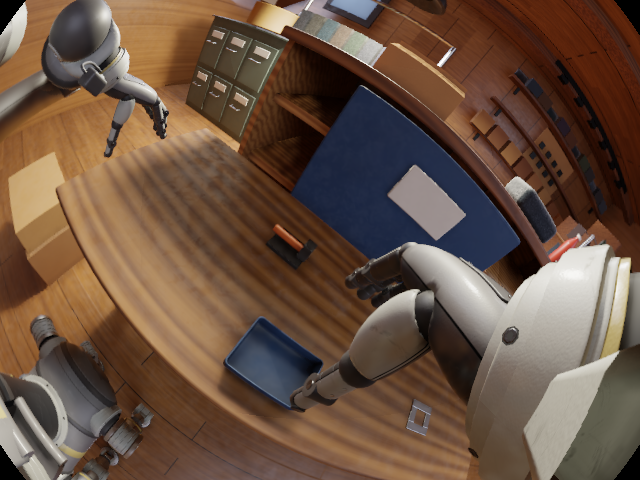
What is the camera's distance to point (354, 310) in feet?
1.90

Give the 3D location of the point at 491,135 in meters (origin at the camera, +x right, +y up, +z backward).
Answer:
(2.087, 1.272, -2.029)

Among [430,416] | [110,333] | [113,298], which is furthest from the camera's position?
[110,333]

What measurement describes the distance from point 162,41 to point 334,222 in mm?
3220

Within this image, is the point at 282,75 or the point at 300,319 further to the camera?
the point at 282,75

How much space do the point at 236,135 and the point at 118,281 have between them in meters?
2.23

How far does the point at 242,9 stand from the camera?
6.675ft

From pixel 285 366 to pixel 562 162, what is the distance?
3.93 meters

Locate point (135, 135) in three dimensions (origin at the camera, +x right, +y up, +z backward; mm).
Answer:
(-1722, 975, -1486)

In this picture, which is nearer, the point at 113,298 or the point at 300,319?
the point at 113,298

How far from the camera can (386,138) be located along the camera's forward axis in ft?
2.19

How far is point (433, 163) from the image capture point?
64.3 cm

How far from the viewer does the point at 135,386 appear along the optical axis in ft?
2.15

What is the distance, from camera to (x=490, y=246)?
68.0 cm

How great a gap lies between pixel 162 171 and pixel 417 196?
795 millimetres

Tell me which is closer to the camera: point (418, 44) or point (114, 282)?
point (114, 282)

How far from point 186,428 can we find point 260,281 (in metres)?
0.93

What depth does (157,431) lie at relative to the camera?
1.904ft

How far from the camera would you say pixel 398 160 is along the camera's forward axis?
0.69 m

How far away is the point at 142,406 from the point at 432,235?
128.4cm

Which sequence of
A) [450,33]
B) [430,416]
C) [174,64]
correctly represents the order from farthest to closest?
1. [174,64]
2. [450,33]
3. [430,416]

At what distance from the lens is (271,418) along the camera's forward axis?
321 mm

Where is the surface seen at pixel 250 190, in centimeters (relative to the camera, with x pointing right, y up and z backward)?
(-20.8, 14.8, -65.4)
